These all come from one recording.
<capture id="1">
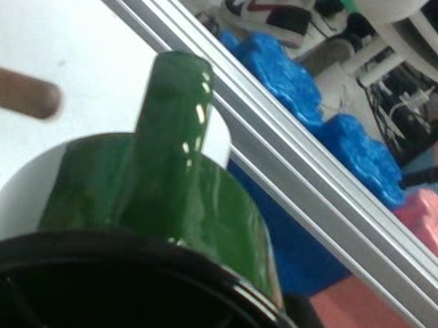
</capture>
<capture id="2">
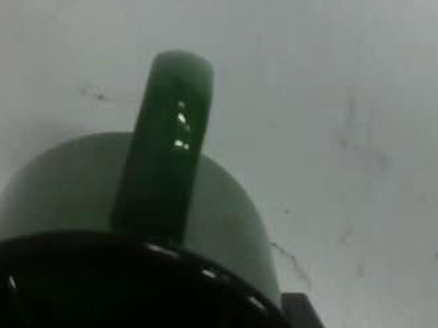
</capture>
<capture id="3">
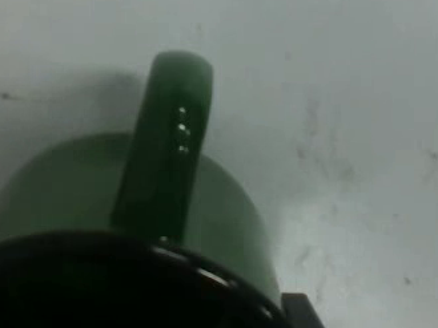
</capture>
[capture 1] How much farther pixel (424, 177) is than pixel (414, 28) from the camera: 0.90 m.
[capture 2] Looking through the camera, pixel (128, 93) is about 0.28 m away.
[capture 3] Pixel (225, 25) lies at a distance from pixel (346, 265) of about 0.08 m.
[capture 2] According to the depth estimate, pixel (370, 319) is 0.29 m from the camera.
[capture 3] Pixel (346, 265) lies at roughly 0.24 m from the camera.
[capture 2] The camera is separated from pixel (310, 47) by 0.27 m.
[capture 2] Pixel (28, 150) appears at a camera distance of 0.28 m.
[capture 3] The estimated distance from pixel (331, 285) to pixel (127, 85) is 0.09 m.
